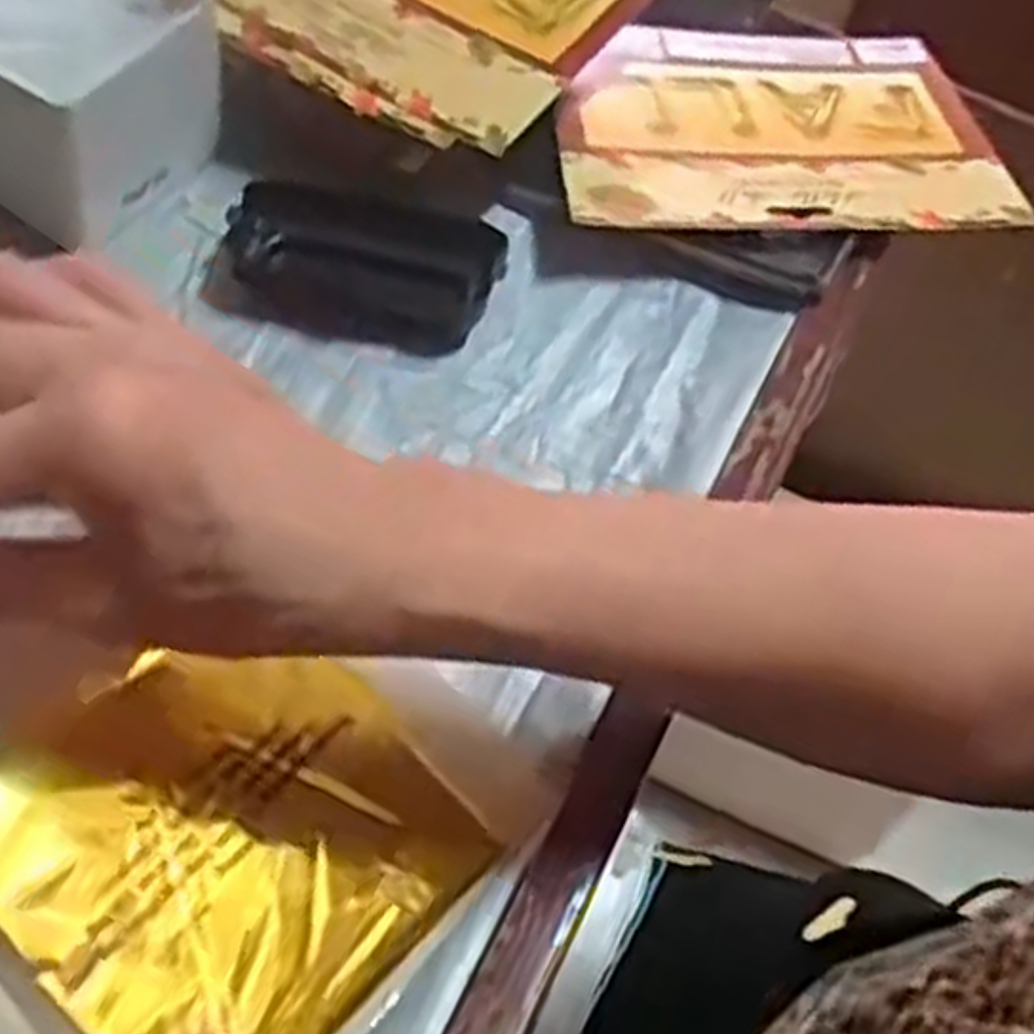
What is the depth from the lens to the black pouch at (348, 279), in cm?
55.2
